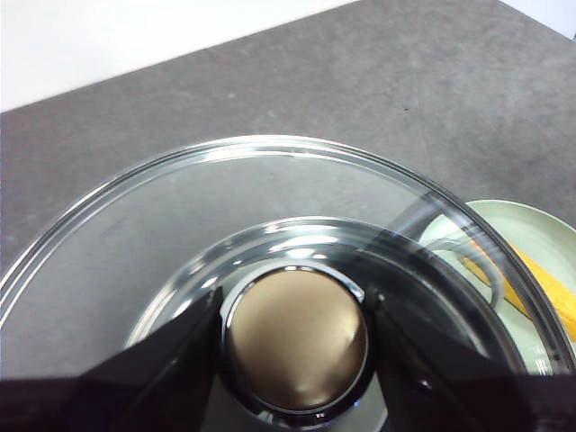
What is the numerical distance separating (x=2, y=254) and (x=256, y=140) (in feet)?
1.288

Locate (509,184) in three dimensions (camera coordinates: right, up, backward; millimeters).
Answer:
(266, 40, -508)

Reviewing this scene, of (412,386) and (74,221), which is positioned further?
(74,221)

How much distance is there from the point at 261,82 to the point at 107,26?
0.727 feet

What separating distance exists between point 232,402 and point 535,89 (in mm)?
679

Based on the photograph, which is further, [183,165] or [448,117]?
[448,117]

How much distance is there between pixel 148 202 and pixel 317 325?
11.0cm

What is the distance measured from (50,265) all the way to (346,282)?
129 millimetres

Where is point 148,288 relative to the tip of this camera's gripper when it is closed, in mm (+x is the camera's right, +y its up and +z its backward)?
(-63, -4, -46)

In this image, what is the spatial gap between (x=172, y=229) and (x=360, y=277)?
8.6 cm

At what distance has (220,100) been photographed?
591 mm

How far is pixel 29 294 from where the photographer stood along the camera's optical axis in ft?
0.539

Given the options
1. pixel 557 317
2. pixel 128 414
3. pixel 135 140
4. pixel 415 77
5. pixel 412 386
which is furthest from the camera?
pixel 415 77

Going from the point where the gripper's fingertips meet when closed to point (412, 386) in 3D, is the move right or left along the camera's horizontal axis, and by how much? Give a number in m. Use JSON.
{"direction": "right", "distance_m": 0.028}

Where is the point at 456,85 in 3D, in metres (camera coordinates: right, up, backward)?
(0.246, 0.200, -0.624)

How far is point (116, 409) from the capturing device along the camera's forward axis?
7.1cm

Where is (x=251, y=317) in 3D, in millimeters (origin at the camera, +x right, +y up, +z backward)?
(-11, -26, -107)

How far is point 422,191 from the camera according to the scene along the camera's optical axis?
0.616 feet

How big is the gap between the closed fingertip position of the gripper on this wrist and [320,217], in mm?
59

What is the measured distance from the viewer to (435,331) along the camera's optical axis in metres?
0.098

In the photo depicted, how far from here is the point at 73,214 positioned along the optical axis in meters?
0.174

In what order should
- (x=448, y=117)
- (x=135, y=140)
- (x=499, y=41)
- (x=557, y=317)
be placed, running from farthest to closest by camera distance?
(x=499, y=41)
(x=448, y=117)
(x=135, y=140)
(x=557, y=317)

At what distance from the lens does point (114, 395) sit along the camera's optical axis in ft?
0.231

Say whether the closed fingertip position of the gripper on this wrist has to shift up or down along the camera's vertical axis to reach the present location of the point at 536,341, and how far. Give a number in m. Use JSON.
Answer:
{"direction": "down", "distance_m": 0.022}

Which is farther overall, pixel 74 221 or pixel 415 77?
pixel 415 77

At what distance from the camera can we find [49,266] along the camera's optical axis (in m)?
0.170

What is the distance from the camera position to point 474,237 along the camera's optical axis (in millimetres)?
178
